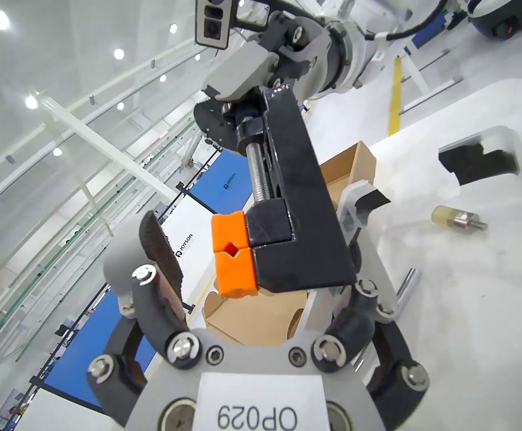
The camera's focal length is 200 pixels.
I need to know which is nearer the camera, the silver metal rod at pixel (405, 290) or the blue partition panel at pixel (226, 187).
The silver metal rod
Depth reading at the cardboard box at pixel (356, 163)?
40.0 centimetres
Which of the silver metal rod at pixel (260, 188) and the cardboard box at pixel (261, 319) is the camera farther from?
The cardboard box
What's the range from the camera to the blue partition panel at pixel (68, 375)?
183.6 centimetres
